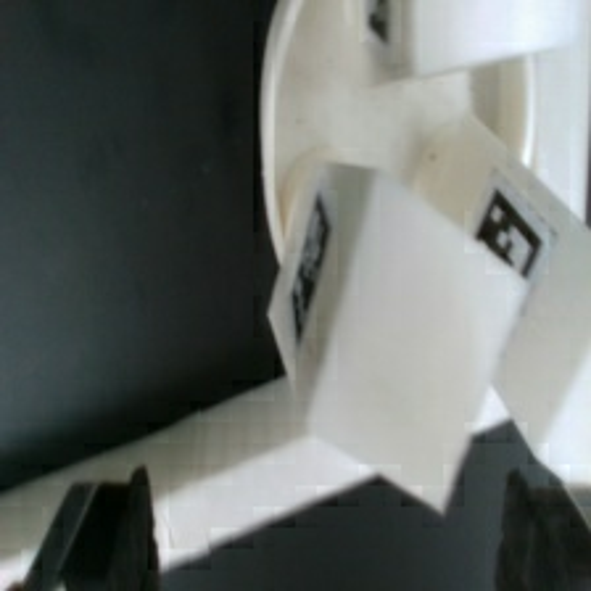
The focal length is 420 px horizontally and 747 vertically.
pixel column 241, row 441 range from camera: 19.1 centimetres
lens-to-pixel column 96, row 280 distance: 18.7 centimetres
proximity winner pixel column 101, row 127 vs pixel column 576, row 428: Pixel column 576, row 428
pixel column 576, row 428–pixel column 241, row 441 distance: 13.0 centimetres
camera-to-pixel column 175, row 389 distance: 20.4 centimetres
distance from camera to pixel column 452, row 463: 9.8 centimetres
camera depth of pixel column 75, row 212: 17.8 centimetres
range pixel column 96, row 280 to pixel column 75, row 212: 1.9 centimetres
